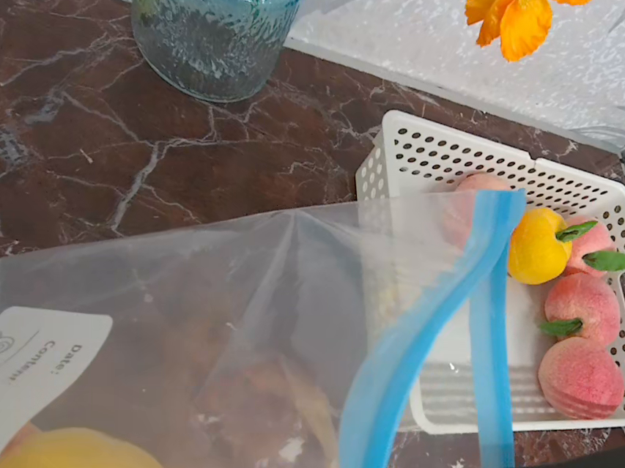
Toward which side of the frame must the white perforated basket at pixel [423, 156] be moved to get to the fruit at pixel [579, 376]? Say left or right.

Right

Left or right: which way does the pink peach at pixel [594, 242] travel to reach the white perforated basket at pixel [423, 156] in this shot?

Left

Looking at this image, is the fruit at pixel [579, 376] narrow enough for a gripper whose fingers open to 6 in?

Yes

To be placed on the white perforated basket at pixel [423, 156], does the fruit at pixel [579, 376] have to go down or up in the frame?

Up

